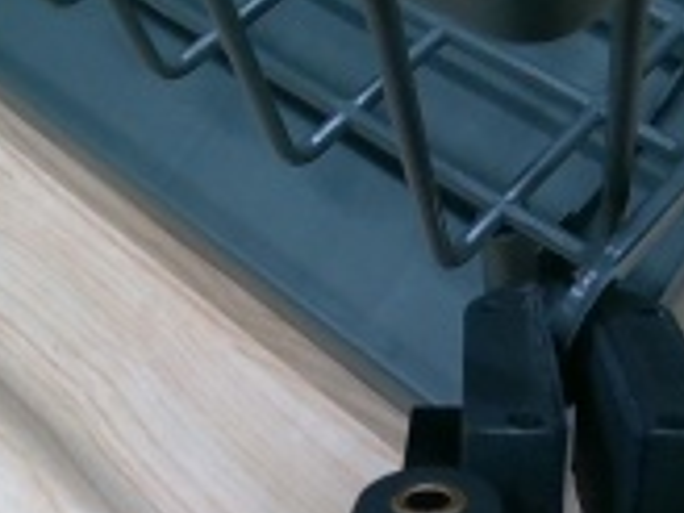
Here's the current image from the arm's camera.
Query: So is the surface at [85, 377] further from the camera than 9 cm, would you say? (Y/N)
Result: Y
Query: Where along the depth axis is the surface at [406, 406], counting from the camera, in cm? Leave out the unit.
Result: 13.8
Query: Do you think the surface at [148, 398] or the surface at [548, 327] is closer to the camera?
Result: surface at [548, 327]
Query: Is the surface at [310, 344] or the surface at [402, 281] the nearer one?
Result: surface at [402, 281]
